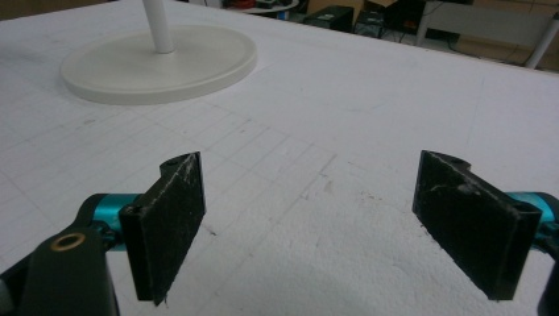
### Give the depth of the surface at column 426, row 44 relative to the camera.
Somewhere near 215.1 centimeters.

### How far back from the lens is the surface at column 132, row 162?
Depth: 19.1 centimeters.

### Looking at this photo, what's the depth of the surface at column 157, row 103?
25.2 centimeters or so.

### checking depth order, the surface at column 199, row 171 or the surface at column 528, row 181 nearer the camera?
Looks like the surface at column 199, row 171.

